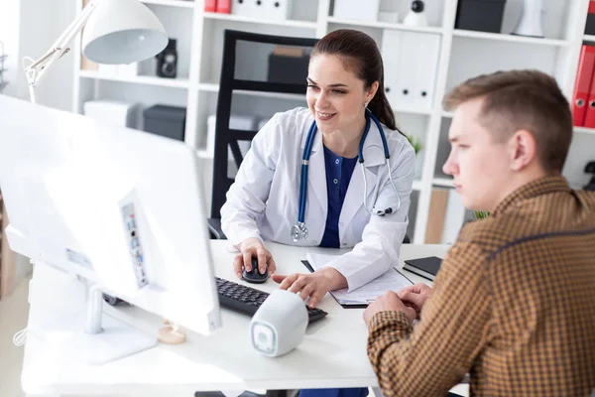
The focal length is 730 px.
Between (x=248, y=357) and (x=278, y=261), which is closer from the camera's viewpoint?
(x=248, y=357)

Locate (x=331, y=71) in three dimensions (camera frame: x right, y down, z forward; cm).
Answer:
(9, -33, 191)

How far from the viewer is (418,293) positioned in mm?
1526

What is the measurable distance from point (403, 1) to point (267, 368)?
8.92 feet

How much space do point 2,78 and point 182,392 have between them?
231 centimetres

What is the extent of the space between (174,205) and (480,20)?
105 inches

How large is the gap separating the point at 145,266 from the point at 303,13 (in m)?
2.63

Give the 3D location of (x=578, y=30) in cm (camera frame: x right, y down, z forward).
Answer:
(129, -77, 334)

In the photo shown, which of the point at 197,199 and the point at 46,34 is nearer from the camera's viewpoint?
the point at 197,199

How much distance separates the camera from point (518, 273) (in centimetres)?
100

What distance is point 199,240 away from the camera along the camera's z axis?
1052 mm

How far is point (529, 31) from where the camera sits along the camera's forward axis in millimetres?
3379

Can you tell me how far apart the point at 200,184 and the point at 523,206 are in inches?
18.5

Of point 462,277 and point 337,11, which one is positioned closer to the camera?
point 462,277

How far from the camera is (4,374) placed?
8.18 feet

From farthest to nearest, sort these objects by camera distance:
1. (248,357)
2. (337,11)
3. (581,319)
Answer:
(337,11) → (248,357) → (581,319)

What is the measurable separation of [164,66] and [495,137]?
263 cm

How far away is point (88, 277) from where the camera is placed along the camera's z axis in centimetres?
125

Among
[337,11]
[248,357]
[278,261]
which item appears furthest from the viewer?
[337,11]

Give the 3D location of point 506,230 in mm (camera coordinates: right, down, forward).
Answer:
(293, 45, 1022)

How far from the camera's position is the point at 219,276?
1.62 metres

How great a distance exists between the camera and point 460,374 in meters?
1.09

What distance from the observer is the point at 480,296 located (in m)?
1.01
